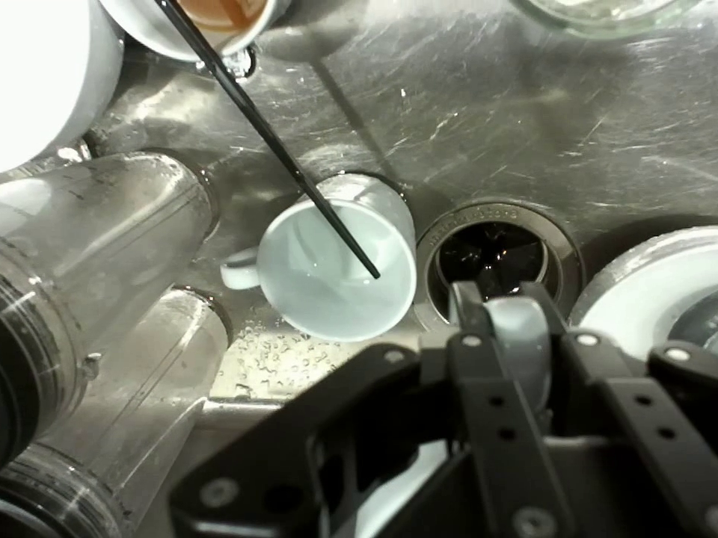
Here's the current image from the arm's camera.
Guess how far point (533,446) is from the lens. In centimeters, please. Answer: roughly 8.4 centimeters
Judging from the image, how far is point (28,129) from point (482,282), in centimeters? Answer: roughly 27.3 centimeters
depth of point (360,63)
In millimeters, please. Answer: roughly 313 millimeters
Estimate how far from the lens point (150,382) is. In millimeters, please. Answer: roughly 323 millimeters
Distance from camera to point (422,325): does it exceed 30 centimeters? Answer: yes
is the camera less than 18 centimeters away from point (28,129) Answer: no
